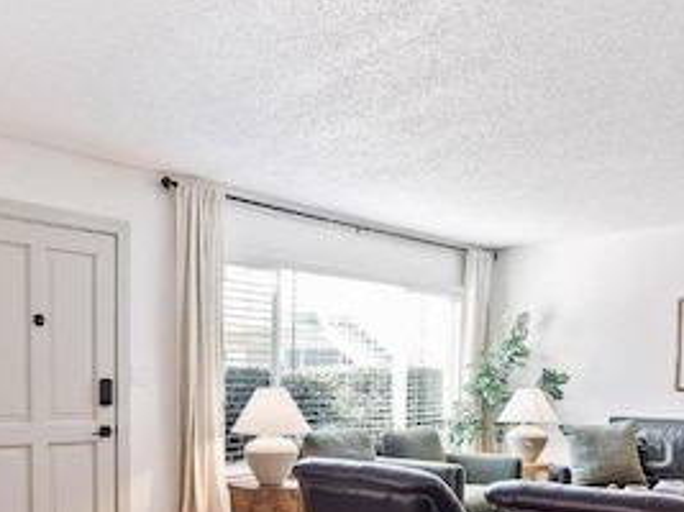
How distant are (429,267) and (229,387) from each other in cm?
244

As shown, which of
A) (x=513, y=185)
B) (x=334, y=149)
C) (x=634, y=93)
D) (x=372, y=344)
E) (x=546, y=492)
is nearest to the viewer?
(x=546, y=492)

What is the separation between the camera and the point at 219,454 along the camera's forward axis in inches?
195

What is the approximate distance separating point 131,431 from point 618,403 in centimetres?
410

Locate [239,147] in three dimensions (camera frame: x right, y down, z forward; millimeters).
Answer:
(-562, -571, 4453)

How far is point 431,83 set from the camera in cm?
356

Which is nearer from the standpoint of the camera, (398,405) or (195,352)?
(195,352)

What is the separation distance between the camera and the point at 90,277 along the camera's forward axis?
15.2 ft

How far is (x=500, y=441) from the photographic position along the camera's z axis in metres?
7.37

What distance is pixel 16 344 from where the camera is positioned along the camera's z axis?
4267mm

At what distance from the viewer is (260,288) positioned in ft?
18.4

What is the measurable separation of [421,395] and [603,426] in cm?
152

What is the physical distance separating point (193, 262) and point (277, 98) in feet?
5.24

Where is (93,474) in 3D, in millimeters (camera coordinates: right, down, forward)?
(-1448, 1279, 4503)

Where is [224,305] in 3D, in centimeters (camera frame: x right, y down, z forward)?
(-79, 35, 533)

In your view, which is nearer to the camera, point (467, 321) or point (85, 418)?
point (85, 418)

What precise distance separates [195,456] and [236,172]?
176cm

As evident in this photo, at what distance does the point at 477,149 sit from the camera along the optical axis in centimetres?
456

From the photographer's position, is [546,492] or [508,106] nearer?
[546,492]

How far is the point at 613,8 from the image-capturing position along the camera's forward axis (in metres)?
2.90

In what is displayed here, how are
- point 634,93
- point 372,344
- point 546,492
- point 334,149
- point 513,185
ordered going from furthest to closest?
point 372,344 → point 513,185 → point 334,149 → point 634,93 → point 546,492

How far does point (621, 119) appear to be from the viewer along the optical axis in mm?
4047

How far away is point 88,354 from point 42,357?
28 centimetres
